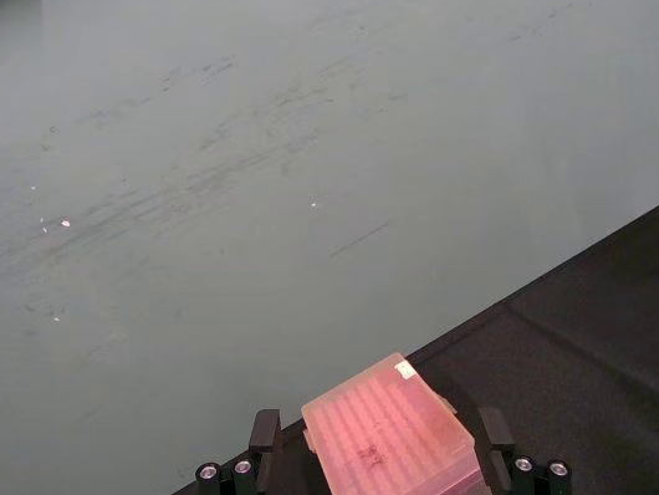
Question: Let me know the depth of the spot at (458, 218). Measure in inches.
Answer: Its depth is about 32.3 inches.

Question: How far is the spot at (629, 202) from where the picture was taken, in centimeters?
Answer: Depth: 93.0 centimeters.

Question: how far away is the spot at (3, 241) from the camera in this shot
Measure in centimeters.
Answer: Its depth is about 62.8 centimeters.

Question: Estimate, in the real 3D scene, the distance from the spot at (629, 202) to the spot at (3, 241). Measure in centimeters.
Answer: Close to 104.7 centimeters.

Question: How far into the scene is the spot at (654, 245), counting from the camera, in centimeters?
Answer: Somewhere near 41.4 centimeters.

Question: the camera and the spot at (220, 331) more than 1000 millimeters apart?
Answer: no

